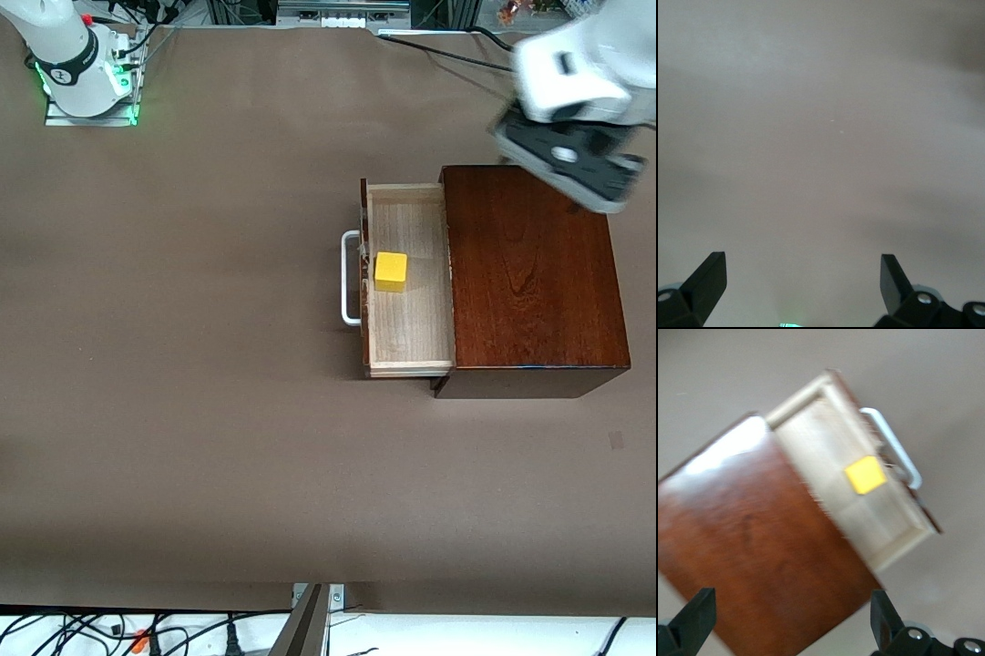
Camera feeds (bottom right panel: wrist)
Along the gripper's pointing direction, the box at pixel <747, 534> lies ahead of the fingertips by 23 cm.
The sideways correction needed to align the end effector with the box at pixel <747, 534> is 8 cm left.
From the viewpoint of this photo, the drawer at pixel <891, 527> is 51 cm away.
